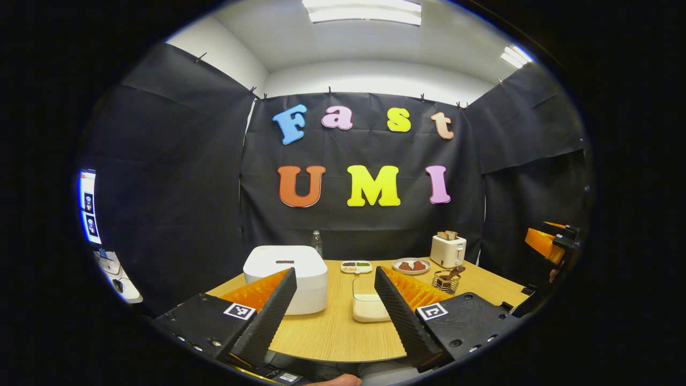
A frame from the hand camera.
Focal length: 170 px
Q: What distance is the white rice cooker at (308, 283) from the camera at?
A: About 37.4 cm
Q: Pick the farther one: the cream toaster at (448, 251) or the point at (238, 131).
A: The point at (238, 131)
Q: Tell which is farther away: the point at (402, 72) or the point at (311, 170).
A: The point at (402, 72)
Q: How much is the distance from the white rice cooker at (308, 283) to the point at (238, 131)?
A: About 116.1 cm
